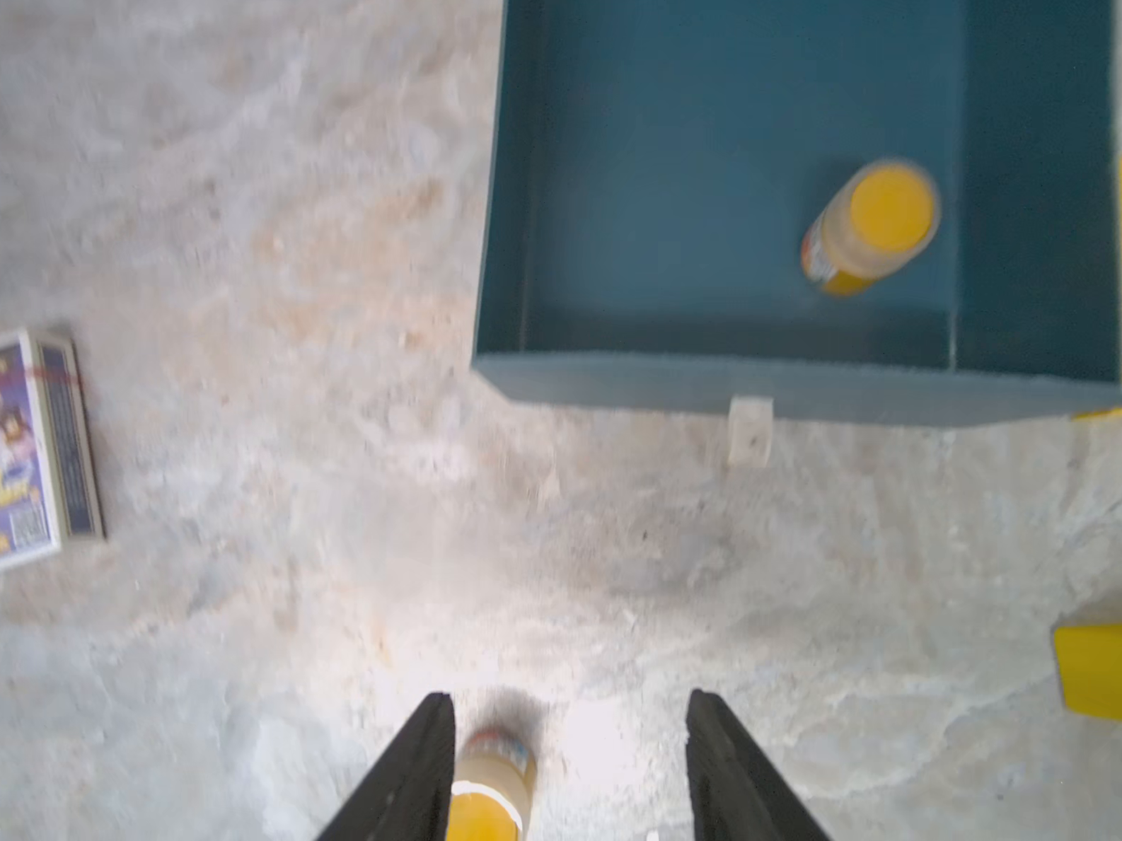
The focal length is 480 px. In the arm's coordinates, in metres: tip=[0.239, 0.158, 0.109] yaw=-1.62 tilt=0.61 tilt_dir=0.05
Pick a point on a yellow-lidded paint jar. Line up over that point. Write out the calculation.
Yellow-lidded paint jar: at (875, 226)
Going straight down, the gripper lands at: (590, 609)
Gap right in the picture ≈ 0.100 m
Gap up in the picture ≈ 0.127 m
Picture right, in the arm's axes = (cos(yaw), sin(yaw)) = (cos(-1.62), sin(-1.62)) = (-0.049, -0.999)
Picture up, in the arm's axes = (-sin(yaw), cos(yaw)) = (0.999, -0.049)
Move = gap right * picture right + gap up * picture up = 0.100 * (-0.049, -0.999) + 0.127 * (0.999, -0.049) = (0.122, -0.106) m
New position = tip + move = (0.239, 0.158) + (0.122, -0.106) = (0.361, 0.052) m
Distance to move = sqrt(0.122^2 + (-0.106)^2) = 0.162 m
Lined up before moving (within 0.02 m)? 0.162 >= 0.02, so no
